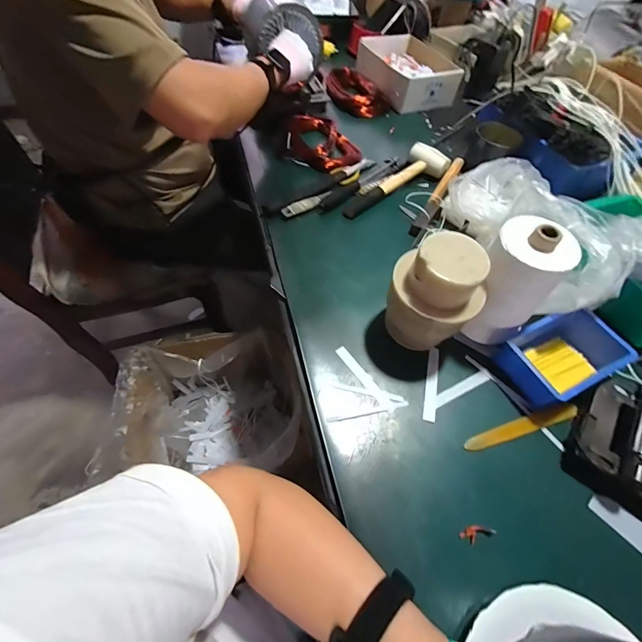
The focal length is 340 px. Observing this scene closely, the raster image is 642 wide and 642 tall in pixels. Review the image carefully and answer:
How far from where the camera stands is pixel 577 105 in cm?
70.8

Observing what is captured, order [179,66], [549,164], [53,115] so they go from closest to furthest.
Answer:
[179,66], [53,115], [549,164]

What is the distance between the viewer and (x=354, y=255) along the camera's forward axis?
0.621 m

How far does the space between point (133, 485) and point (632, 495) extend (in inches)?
20.11

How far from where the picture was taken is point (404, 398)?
449mm

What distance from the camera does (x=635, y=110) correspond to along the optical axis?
0.715m

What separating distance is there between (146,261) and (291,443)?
0.557m

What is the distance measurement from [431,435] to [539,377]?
0.157 m

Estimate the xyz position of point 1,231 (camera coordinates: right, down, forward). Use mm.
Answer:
(-719, -201, 751)

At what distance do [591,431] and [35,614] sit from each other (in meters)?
0.528

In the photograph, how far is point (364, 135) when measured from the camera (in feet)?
2.903

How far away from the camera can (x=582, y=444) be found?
16.03 inches

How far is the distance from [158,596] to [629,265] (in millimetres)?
601

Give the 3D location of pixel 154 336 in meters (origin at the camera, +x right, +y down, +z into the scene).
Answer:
(-0.581, 0.054, 1.169)

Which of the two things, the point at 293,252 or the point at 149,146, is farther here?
the point at 149,146

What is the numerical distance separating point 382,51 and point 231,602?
1.301 meters

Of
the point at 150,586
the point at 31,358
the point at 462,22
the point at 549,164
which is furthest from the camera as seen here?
the point at 31,358

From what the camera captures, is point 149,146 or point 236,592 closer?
point 236,592

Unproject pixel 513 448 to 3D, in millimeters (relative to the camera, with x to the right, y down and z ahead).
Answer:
(242, 160, 430)

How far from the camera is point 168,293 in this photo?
0.934 m

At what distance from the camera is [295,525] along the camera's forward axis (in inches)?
11.21

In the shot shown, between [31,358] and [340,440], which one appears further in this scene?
[31,358]

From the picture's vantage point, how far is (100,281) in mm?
812
